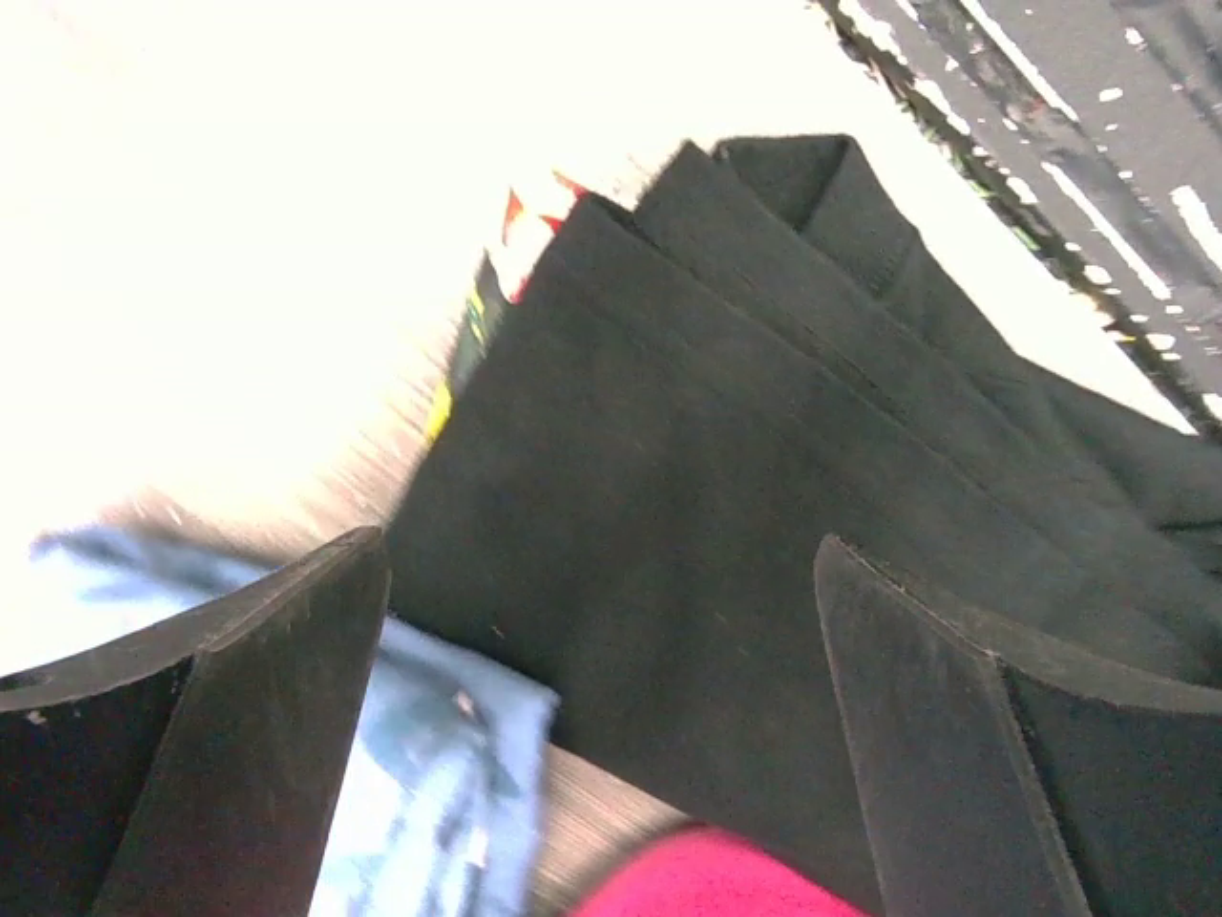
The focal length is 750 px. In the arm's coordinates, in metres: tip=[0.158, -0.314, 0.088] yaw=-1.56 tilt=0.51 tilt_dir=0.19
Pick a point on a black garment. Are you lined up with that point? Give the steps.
Black garment: pixel (694, 402)
Spot straight below the gripper: (619, 463)
Offset right in the image ≈ 0.018 m
Offset up in the image ≈ 0.017 m
Image right, in the arm's axes = (cos(yaw), sin(yaw)) = (cos(-1.56), sin(-1.56)) = (0.011, -1.000)
Image up, in the arm's axes = (-sin(yaw), cos(yaw)) = (1.000, 0.011)
Move = offset right · image right + offset up · image up = 0.018 · (0.011, -1.000) + 0.017 · (1.000, 0.011) = (0.017, -0.018) m
Goal = tip + move = (0.158, -0.314) + (0.017, -0.018) = (0.175, -0.332) m
Length of the move = √(0.017² + (-0.018)²) = 0.025 m
Lined up (within 0.02 m)? 0.025 ≥ 0.02, so no
